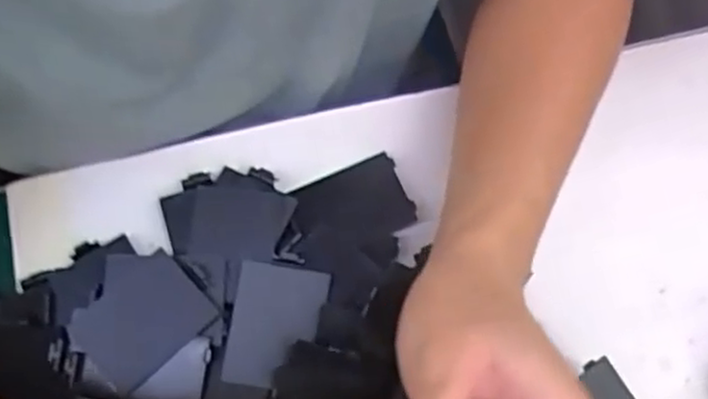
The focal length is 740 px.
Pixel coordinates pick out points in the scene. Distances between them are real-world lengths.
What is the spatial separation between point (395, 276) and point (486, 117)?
89mm

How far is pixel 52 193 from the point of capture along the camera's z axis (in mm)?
414

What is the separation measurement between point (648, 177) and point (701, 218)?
1.44 inches

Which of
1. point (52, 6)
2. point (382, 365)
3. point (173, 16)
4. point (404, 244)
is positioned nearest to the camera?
point (52, 6)

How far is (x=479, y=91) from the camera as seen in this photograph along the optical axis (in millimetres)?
380

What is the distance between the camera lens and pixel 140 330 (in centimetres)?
37.2

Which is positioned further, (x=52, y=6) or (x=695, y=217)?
(x=695, y=217)

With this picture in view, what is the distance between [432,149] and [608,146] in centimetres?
10.4

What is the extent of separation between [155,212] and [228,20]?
12.8cm

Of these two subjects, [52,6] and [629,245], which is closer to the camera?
[52,6]

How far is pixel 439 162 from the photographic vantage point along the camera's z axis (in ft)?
1.325

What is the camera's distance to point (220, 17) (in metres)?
0.333

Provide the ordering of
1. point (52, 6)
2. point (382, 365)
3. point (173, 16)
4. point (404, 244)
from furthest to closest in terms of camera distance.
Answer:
point (404, 244) → point (382, 365) → point (173, 16) → point (52, 6)

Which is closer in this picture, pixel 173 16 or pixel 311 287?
pixel 173 16

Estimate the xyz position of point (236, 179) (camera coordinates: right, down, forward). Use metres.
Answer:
(-0.064, -0.011, 0.401)

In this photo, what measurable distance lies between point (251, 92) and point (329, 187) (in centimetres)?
6.6

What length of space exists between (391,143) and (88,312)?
0.602 feet

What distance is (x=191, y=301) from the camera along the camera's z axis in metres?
0.377

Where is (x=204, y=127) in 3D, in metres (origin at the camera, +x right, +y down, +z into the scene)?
(-0.084, -0.040, 0.416)

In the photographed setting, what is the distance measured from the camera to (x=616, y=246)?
1.336 ft

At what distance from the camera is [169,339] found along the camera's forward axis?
372 mm

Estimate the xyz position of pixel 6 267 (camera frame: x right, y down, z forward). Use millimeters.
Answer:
(-188, 37, 402)

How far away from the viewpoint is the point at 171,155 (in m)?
0.421
